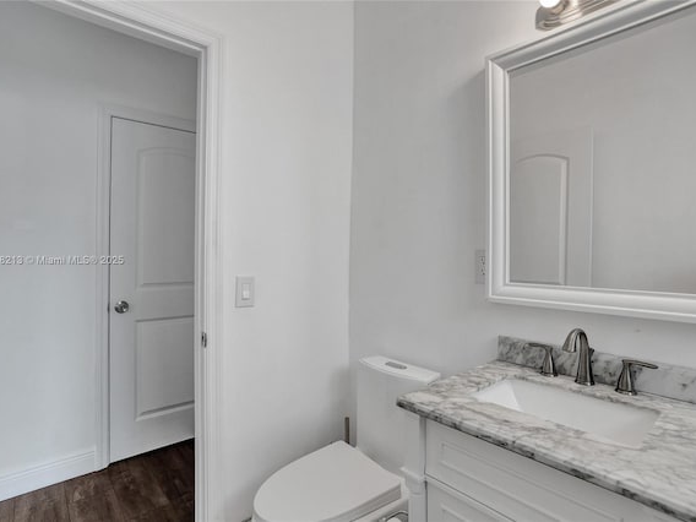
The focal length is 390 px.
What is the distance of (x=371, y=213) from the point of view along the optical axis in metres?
1.76

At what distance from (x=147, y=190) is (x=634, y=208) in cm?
236

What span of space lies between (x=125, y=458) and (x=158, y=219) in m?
1.39

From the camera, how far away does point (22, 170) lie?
1.98 meters

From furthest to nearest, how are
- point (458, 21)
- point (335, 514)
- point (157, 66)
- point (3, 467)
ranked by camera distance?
1. point (157, 66)
2. point (3, 467)
3. point (458, 21)
4. point (335, 514)

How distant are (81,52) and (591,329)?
268cm

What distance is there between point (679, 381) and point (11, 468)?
2768mm

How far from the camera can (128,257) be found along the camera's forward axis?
2.28 m

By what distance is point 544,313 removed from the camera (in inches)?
45.6

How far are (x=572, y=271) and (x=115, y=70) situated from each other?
2488mm

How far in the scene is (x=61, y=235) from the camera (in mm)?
2091

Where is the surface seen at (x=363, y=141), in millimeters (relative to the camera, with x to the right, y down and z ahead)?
(72, -550, 1808)

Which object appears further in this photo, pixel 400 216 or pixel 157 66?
pixel 157 66

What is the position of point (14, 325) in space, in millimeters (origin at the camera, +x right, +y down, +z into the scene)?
(-1644, 317, 1985)

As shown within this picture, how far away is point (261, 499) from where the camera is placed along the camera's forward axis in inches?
48.5

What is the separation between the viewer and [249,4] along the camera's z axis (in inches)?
60.5

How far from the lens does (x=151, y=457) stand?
2321mm

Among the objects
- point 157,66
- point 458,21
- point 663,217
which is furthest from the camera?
point 157,66

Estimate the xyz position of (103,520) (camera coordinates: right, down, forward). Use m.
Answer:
(-1.10, 1.17, 1.81)

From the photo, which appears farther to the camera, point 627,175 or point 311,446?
point 311,446

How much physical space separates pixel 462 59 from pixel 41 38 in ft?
6.89

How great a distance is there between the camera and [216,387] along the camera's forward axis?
1454 millimetres

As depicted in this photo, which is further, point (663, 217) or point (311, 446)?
point (311, 446)
